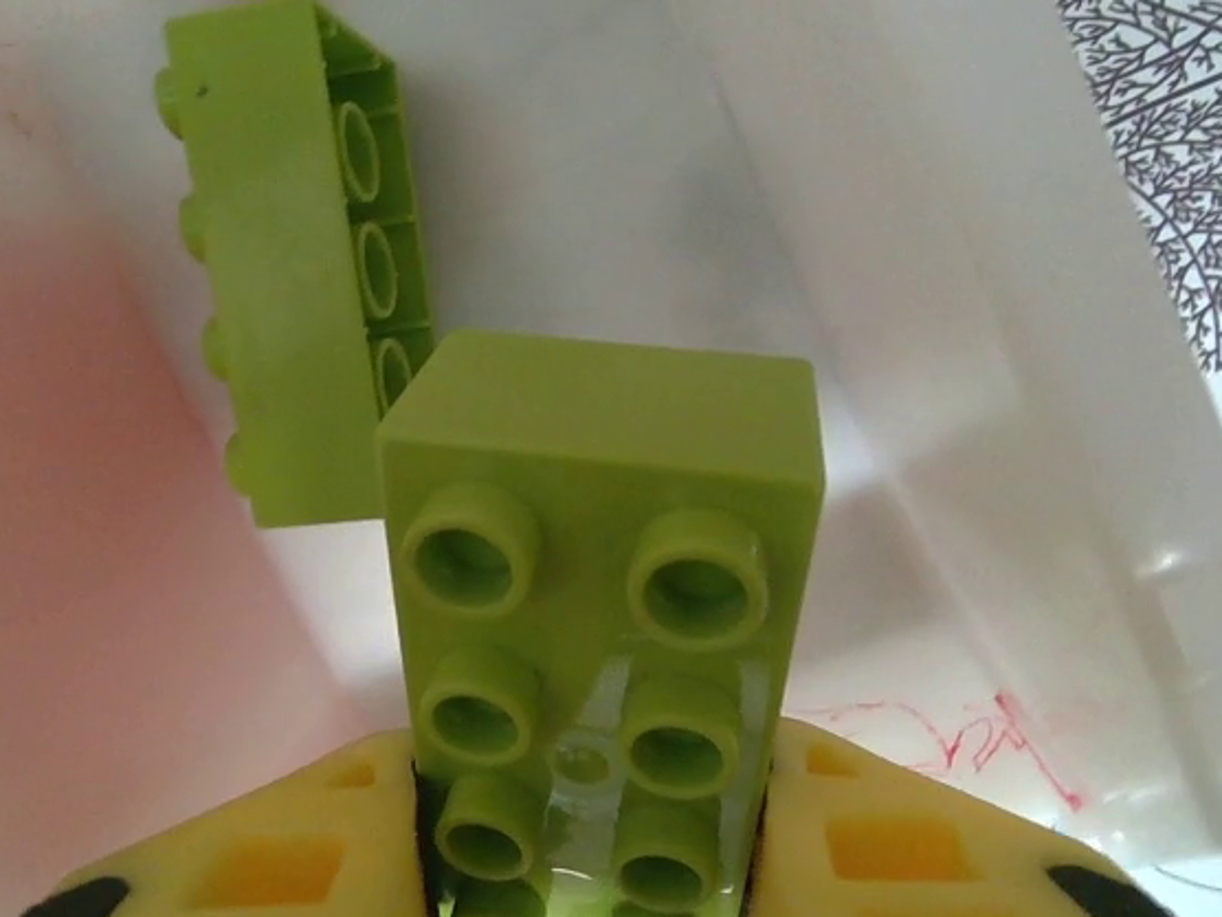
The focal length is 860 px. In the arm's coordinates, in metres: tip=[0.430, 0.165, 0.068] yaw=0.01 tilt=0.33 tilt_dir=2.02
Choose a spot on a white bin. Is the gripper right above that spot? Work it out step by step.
White bin: pixel (812, 139)
Going straight down, the gripper lands at: (582, 775)
Gap right in the image ≈ 0.030 m
Gap up in the image ≈ 0.075 m
Image right, in the arm's axes = (cos(yaw), sin(yaw)) = (cos(0.01), sin(0.01)) = (1.000, 0.010)
Image up, in the arm's axes = (-sin(yaw), cos(yaw)) = (-0.010, 1.000)
Move = gap right × image right + gap up × image up = 0.030 × (1.000, 0.010) + 0.075 × (-0.010, 1.000) = (0.029, 0.075) m
Goal = tip + move = (0.430, 0.165) + (0.029, 0.075) = (0.459, 0.240) m
Distance to move = √(0.029² + 0.075²) = 0.080 m
Lined up (within 0.02 m)? 0.080 ≥ 0.02, so no
